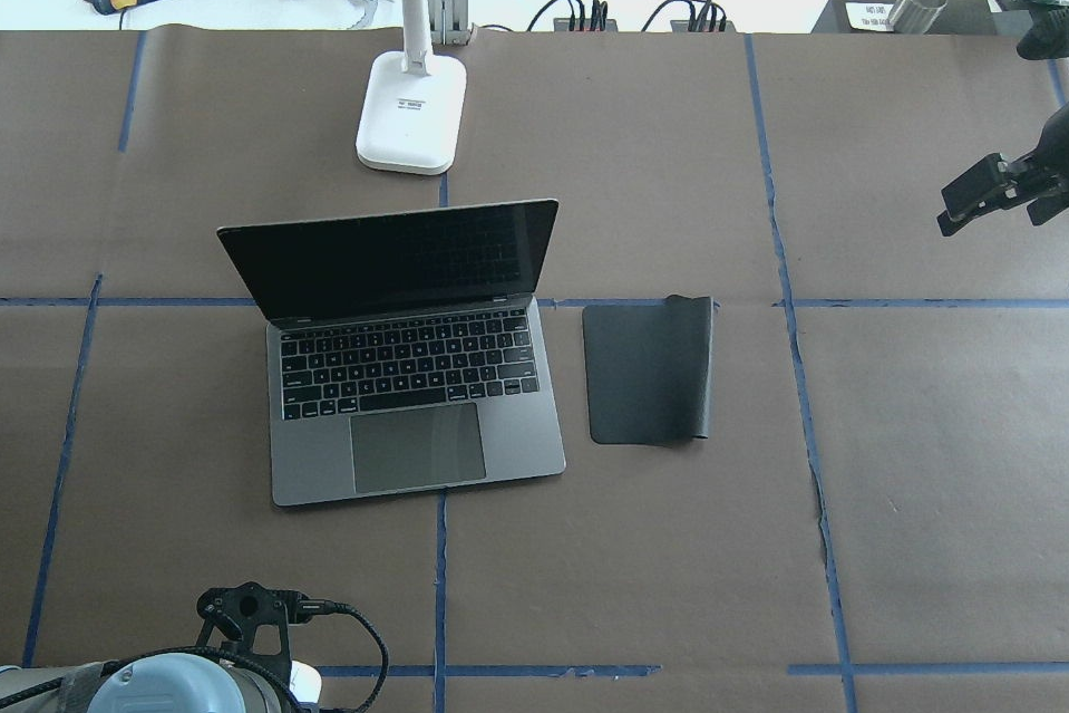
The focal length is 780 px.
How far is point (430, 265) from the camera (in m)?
0.893
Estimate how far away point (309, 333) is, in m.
0.867
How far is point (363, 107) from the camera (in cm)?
97.9
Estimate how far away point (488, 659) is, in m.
0.760
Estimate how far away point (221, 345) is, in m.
0.880
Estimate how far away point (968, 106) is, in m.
1.000
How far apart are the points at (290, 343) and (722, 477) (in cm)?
49.0
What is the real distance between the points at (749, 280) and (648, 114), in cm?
25.7
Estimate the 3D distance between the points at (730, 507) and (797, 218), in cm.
37.2
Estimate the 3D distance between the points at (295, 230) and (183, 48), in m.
0.336
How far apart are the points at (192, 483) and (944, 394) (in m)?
0.823
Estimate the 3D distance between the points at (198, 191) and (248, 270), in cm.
13.2
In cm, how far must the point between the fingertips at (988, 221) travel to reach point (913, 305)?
18.1
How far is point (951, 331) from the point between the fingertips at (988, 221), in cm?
19.7
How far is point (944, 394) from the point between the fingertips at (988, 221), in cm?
21.2
